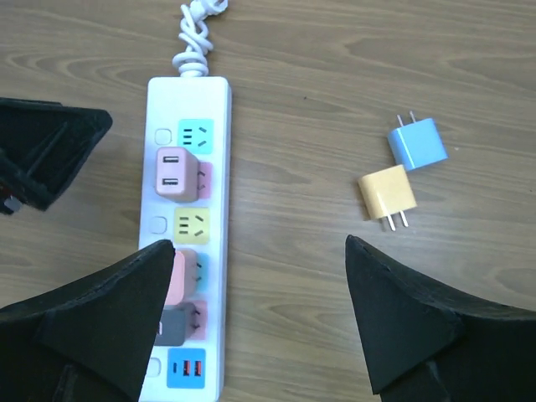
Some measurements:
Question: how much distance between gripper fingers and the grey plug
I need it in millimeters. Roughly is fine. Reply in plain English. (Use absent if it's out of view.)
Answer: Distance from the claw tips to the grey plug is estimated at 152 mm.

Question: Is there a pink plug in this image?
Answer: Yes.

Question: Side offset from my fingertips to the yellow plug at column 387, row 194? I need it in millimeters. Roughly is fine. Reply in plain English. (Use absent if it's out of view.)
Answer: The side-to-side move that centers the gripper on the yellow plug at column 387, row 194 is 114 mm right.

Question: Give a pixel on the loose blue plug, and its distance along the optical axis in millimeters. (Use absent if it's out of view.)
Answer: column 417, row 143, 308 mm

